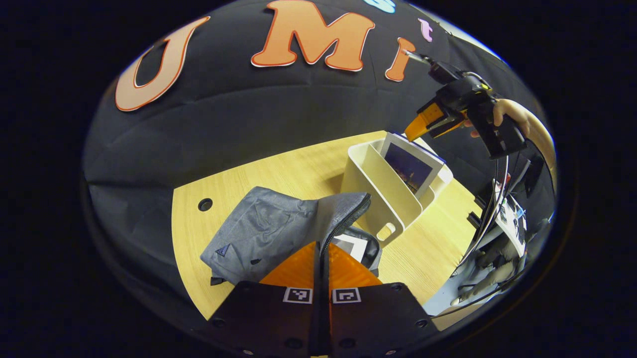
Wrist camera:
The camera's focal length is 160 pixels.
[request] am i right that the open schoolbag at pixel column 268, row 233 is further from camera than the spot at column 326, row 150
[reply] No.
[request] am i right that the spot at column 360, row 246 is further from camera than the spot at column 336, row 172
[reply] No.
[request] am i right that the spot at column 322, row 76 is further from camera than the spot at column 324, row 291
[reply] Yes.
[request] am i right that the spot at column 212, row 142 is further from camera than the spot at column 252, row 85
[reply] Yes.
[request] What's the as-the-crow-flies distance from the spot at column 326, row 150 to the open schoolbag at pixel column 268, row 233, in cm? Tell me briefly.
[reply] Around 47.8 cm, point to point.
